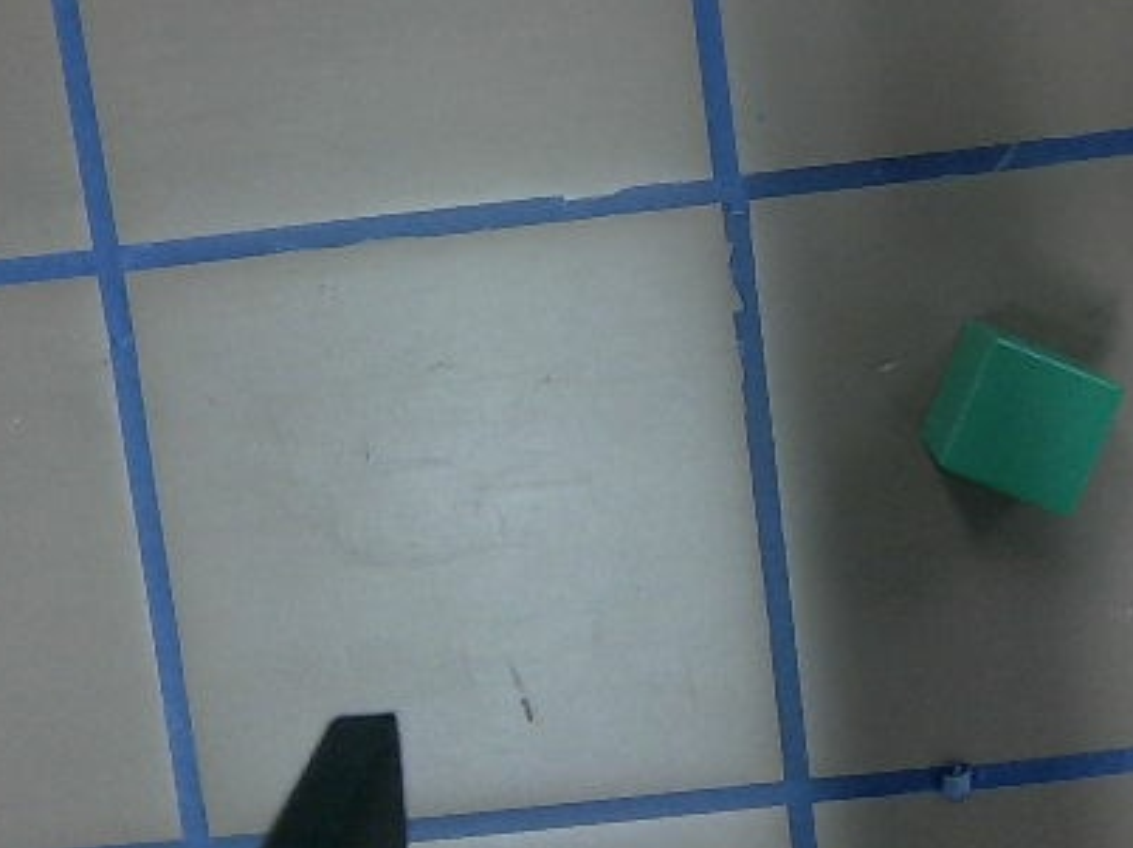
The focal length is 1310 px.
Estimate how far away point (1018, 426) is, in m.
0.454
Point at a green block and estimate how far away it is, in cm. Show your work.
Location: (1016, 424)
Edge pixels: (992, 487), (1048, 352)
Size in the image = √((1048 - 992)² + (487 - 352)²) = 146 px
Actual size ≈ 5.1 cm
Distance = focal length · actual size / size in the image = 1310 · 5.1 / 146 = 45.8 cm
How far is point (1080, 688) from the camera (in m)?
0.515
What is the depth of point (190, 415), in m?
0.512
